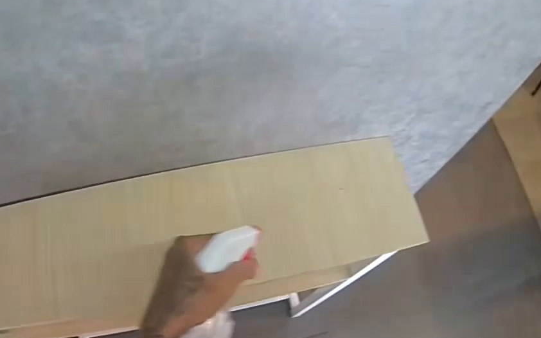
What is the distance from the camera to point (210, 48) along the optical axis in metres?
0.392

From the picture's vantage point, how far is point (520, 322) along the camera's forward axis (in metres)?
1.498

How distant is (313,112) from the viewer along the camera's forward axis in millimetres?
557

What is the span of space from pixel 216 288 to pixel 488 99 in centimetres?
56.3

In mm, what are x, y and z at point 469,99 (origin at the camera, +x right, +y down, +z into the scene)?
(339, -127, 608)

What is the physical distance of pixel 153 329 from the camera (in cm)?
33.1

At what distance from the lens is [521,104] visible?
2.265 m

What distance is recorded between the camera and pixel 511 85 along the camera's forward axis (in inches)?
23.54

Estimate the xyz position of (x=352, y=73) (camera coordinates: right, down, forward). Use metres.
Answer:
(0.107, -0.126, 0.499)

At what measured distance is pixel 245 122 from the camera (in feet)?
1.746

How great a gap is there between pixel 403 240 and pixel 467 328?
4.304ft

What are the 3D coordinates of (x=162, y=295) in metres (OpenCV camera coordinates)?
(-0.103, 0.119, 0.351)

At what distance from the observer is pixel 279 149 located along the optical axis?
61.3 cm

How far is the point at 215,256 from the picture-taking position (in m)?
0.381
